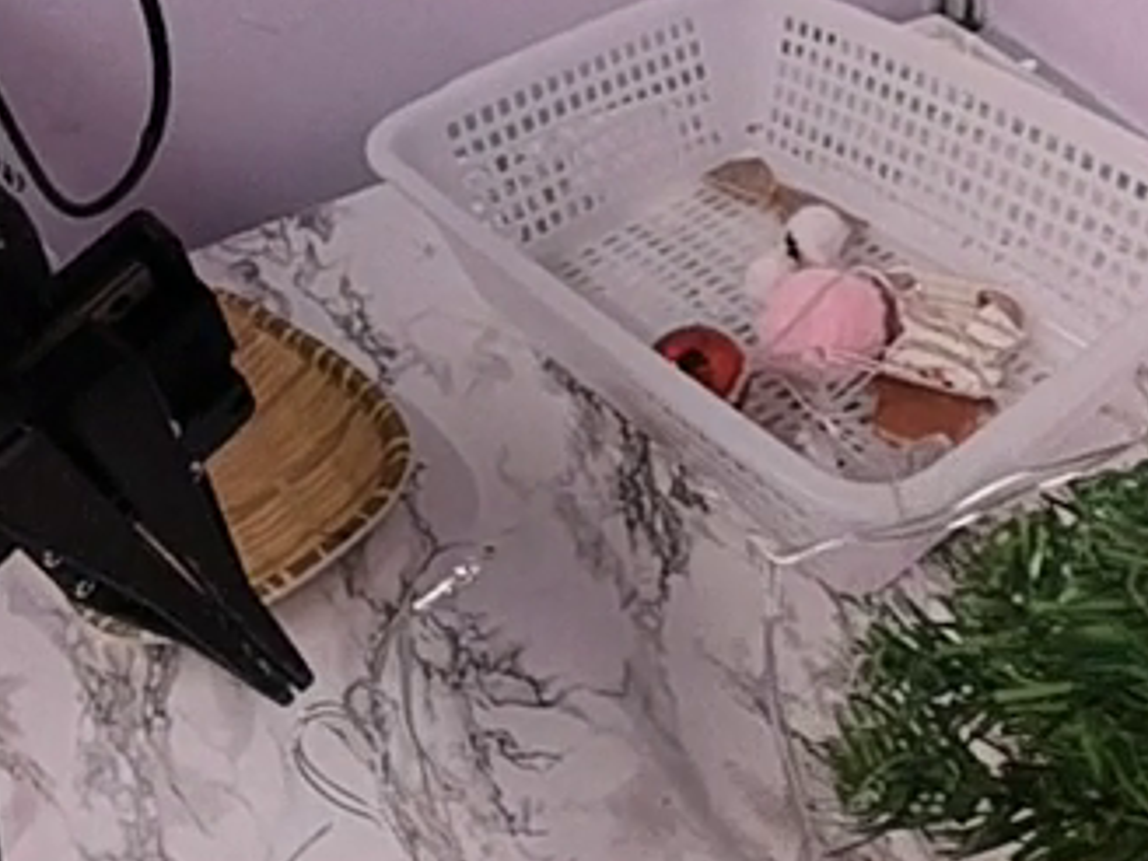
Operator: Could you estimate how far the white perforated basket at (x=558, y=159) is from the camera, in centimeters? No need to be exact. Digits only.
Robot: 64
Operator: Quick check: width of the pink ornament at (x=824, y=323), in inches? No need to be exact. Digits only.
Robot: 2
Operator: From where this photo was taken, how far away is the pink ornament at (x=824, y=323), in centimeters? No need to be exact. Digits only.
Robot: 53
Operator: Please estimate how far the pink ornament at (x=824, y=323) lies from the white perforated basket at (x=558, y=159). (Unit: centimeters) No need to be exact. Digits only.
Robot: 19
